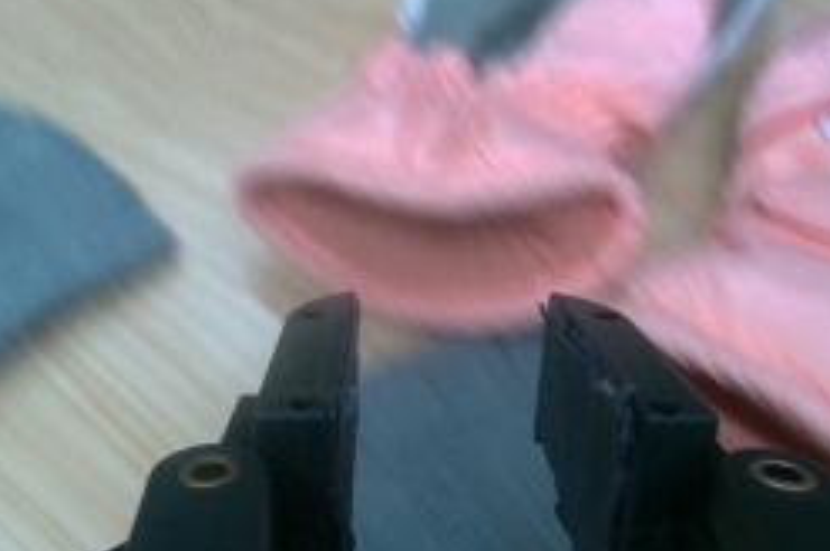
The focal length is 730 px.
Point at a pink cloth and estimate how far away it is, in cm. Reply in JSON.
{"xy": [441, 193], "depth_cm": 16.6}
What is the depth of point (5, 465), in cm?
18.0
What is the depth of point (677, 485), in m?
0.074
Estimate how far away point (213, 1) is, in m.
0.269
